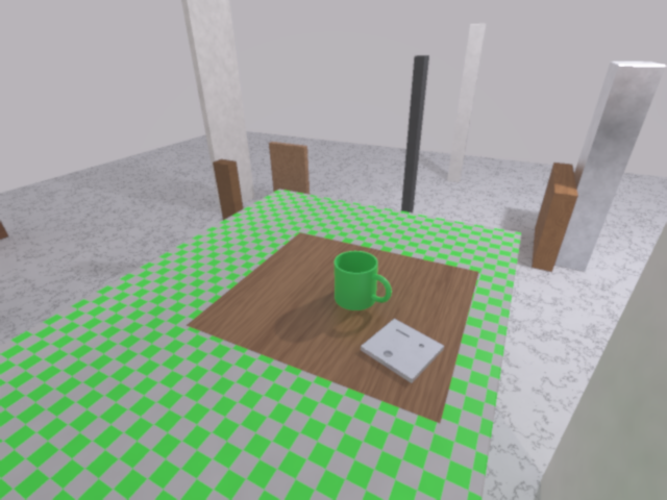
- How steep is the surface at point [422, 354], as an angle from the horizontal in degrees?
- 0°.
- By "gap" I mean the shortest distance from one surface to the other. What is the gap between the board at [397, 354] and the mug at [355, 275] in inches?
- 1.3 in.
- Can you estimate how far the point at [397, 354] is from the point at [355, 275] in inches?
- 5.7 in.
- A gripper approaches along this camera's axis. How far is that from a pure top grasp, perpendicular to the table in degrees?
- 60°.
